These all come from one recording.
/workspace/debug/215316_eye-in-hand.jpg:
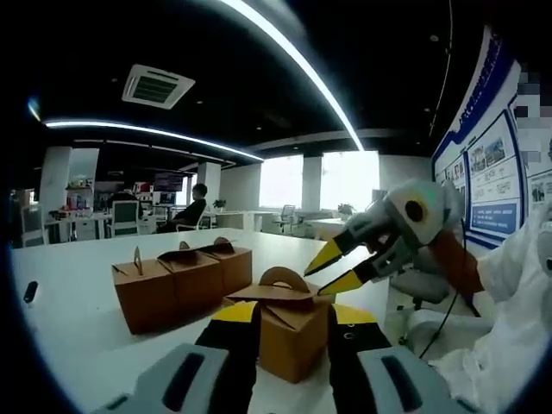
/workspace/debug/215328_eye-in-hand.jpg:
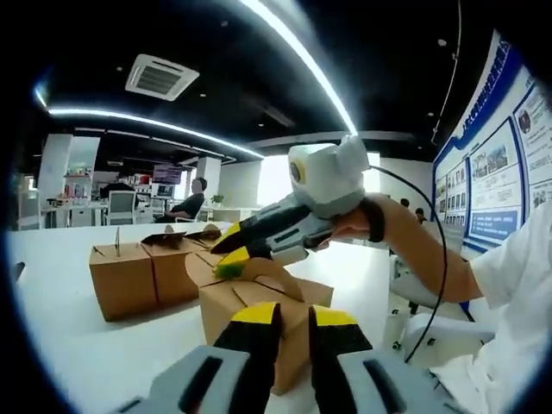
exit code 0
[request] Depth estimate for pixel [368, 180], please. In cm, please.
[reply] 419.8
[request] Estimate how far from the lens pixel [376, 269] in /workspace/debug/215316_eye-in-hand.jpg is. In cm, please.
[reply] 18.1
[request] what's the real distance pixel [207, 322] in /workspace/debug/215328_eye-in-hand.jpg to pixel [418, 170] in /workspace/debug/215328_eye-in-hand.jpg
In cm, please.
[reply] 497.0
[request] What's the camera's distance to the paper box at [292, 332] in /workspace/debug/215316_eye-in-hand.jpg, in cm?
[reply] 13.3
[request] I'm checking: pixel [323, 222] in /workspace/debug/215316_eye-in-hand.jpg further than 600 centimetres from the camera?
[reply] Nope.
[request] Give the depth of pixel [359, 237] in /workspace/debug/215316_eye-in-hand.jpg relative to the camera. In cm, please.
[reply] 19.8
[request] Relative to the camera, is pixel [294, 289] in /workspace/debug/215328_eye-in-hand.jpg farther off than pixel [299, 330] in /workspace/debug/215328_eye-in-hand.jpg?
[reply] Yep.
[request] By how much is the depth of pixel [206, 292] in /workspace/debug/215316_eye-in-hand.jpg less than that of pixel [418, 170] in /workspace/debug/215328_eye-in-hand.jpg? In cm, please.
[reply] 330.0
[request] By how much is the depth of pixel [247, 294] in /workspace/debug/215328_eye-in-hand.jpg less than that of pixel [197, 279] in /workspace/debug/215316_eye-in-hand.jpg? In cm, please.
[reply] 11.7
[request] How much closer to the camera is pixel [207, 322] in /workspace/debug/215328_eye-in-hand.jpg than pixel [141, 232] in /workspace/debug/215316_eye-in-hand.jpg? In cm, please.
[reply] 199.5
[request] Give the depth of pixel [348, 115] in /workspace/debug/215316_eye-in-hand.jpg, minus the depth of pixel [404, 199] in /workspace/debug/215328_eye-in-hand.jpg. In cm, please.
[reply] -91.5
